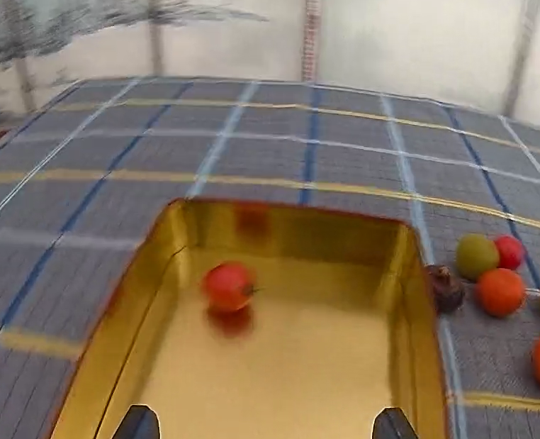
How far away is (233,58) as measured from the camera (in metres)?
1.08

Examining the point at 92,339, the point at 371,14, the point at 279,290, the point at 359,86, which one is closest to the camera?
the point at 92,339

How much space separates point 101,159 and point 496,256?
41.0cm

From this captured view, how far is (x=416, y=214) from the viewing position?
0.39 metres

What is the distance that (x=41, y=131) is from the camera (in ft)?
1.81

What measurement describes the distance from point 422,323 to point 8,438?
253mm

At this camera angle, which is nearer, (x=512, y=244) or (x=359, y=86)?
(x=512, y=244)

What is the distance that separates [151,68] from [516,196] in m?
1.09

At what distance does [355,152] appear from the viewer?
0.49 metres

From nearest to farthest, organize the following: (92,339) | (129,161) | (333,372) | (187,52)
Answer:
(92,339)
(333,372)
(129,161)
(187,52)

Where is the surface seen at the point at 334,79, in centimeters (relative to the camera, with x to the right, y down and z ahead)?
(15.0, -33.8, 99.6)

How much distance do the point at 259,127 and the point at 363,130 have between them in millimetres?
130

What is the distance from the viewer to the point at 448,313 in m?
0.29

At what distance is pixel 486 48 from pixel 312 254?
85.3 centimetres

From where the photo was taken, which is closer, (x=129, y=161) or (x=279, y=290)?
(x=279, y=290)

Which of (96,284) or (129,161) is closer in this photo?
(96,284)

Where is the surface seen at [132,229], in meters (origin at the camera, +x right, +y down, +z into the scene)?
(-0.117, 0.006, 0.359)

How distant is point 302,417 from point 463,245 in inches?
7.32

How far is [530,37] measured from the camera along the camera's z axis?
831mm

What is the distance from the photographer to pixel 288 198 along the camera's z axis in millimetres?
401

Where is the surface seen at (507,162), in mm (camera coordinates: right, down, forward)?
(311, -88, 513)

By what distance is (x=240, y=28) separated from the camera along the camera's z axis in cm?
102.8

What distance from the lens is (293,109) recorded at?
58.9 centimetres
